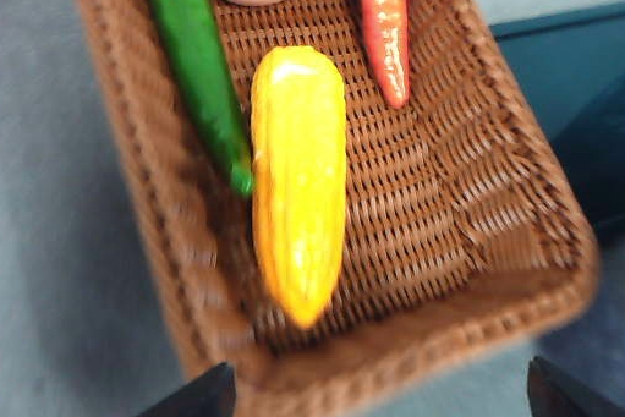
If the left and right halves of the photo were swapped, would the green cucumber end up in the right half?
Yes.

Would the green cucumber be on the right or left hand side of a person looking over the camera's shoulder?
Left.

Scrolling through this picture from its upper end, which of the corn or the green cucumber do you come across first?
The green cucumber.

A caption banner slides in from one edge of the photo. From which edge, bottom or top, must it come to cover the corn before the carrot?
Bottom.

